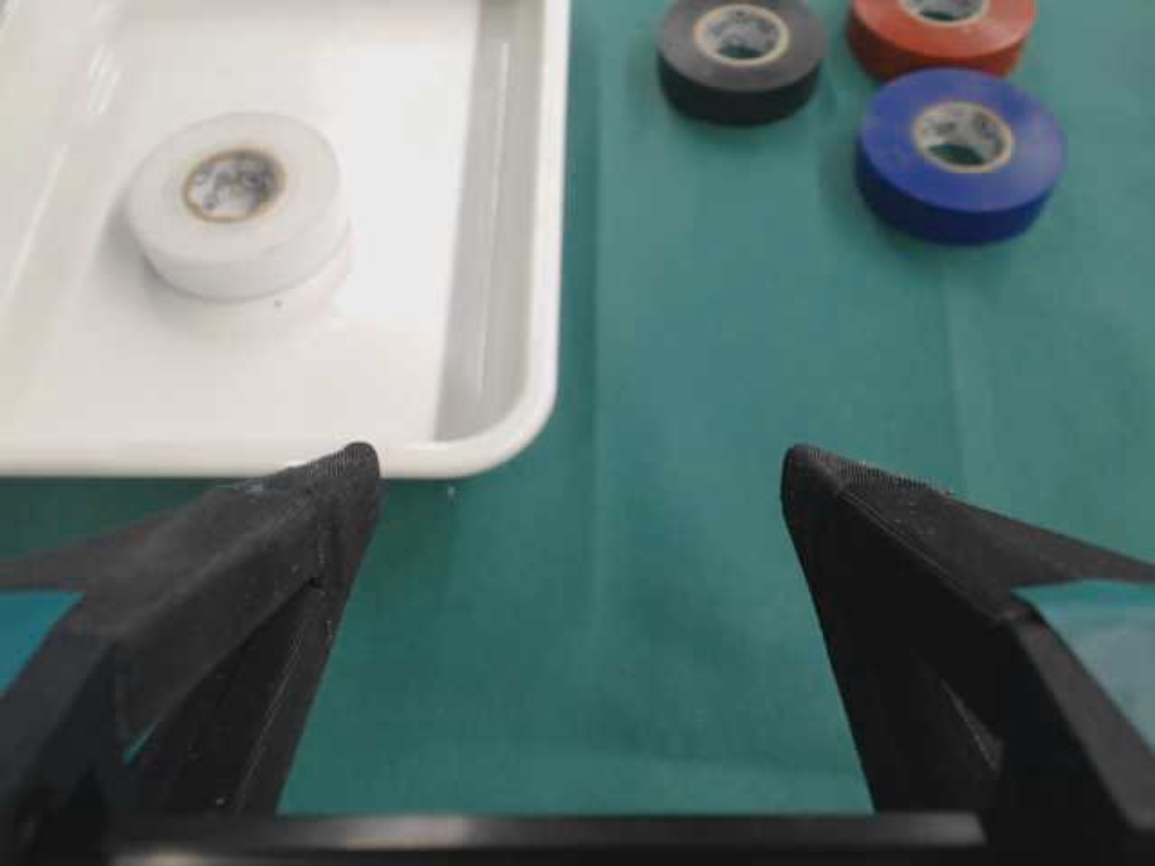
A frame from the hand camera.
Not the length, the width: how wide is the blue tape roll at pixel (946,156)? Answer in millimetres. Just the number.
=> 74
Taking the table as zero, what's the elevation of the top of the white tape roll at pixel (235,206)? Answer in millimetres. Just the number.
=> 23
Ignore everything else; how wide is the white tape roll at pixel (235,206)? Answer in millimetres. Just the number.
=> 75
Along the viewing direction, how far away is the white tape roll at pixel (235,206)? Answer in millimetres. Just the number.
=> 416
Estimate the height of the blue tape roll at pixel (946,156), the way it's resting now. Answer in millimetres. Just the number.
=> 19
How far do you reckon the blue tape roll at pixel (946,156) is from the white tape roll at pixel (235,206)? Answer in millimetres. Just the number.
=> 268
